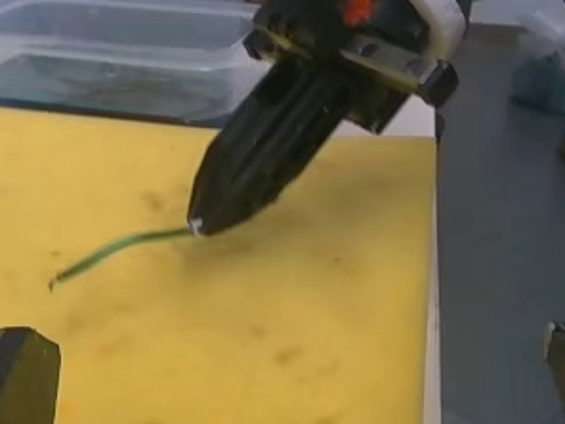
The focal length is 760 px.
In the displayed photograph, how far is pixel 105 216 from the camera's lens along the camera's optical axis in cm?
34.9

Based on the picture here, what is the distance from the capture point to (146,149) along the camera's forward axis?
426mm

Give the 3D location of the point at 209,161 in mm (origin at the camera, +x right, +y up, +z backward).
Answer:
(-28, 19, -293)

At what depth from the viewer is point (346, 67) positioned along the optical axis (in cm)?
29.1

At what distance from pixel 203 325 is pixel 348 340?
0.176ft

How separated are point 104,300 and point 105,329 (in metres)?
0.02

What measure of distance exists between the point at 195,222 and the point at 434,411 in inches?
4.40

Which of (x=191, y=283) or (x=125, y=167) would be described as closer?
(x=191, y=283)

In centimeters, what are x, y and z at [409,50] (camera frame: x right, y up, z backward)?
(4.5, 5.7, -28.2)

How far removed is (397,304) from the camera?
0.30m

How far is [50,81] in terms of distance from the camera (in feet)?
1.58

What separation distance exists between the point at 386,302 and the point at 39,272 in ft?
0.46

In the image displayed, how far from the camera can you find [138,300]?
28.9 centimetres

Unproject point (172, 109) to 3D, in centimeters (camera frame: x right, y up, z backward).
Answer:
(-6.8, 6.2, -47.3)

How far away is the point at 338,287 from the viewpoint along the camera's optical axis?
0.31 m

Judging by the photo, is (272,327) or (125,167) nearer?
(272,327)

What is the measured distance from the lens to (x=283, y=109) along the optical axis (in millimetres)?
292

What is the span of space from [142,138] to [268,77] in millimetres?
160

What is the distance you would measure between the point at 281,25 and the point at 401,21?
0.04 metres

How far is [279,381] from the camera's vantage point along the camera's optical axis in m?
0.25
